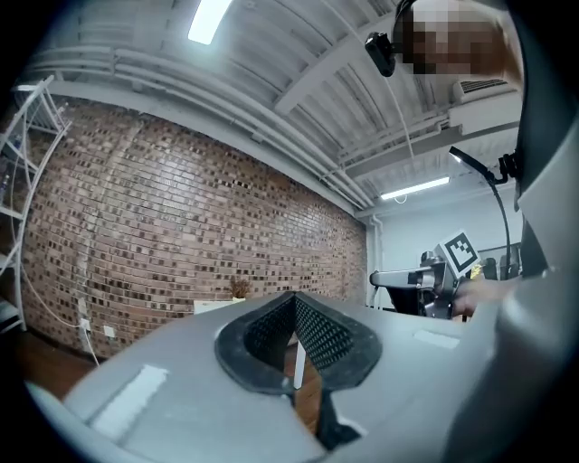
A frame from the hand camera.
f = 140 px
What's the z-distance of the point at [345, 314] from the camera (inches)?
approx. 2.6 in
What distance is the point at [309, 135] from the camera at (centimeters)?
approx. 176.8 cm
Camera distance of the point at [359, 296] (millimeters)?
approx. 2851 mm
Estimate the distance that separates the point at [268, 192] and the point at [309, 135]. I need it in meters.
approx. 1.094 m
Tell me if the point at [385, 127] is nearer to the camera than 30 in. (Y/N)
N
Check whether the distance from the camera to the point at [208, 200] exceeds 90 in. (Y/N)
N
